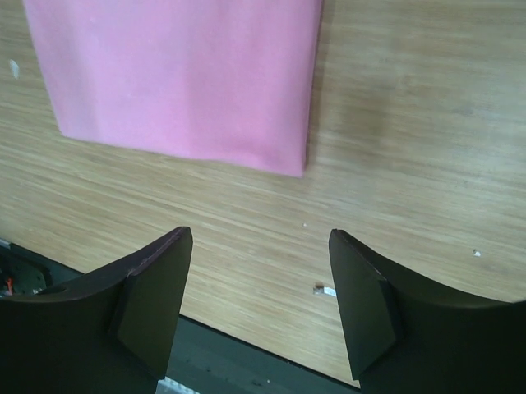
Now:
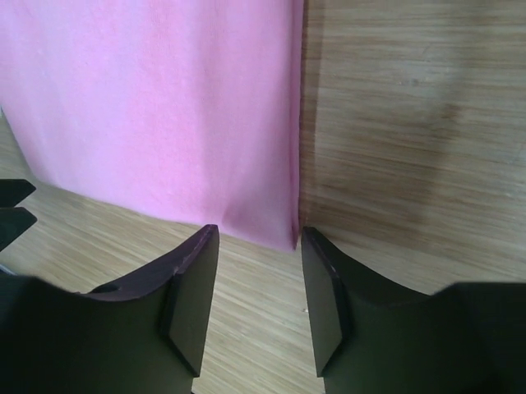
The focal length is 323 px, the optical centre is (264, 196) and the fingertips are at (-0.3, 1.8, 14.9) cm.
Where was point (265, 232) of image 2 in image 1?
[281, 163]
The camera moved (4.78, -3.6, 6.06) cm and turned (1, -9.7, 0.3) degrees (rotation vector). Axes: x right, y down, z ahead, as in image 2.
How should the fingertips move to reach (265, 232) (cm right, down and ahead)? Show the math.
Same point in image 1: (281, 163)
Lens distortion: small
With the camera's turn undone = (281, 163) rotated by (-1, 9.7, -0.3) degrees = (337, 168)
Shift in x = 337 - 265 = 72 px
Pixels from centre = 337 - 264 = 73 px
Depth = (focal length * move right - pixels from centre * move ahead) / shift = (323 * 4.78 - 73 * 6.06) / 72 = (1543.94 - 442.38) / 72 = 1101.56 / 72 = 15.3 cm
Right of the camera = (x - centre x) * depth / focal length = (265 - 264) * 15.3 / 323 = 0.0 cm
Down from the camera = (y - centre y) * depth / focal length = (232 - 196) * 15.3 / 323 = 1.7 cm
From the fingertips = (right, down, depth) - fingertips = (0.0, 1.7, 15.3) - (-0.3, 1.8, 14.9) = (0.3, -0.1, 0.4) cm
Would the fingertips close on that exact spot? yes
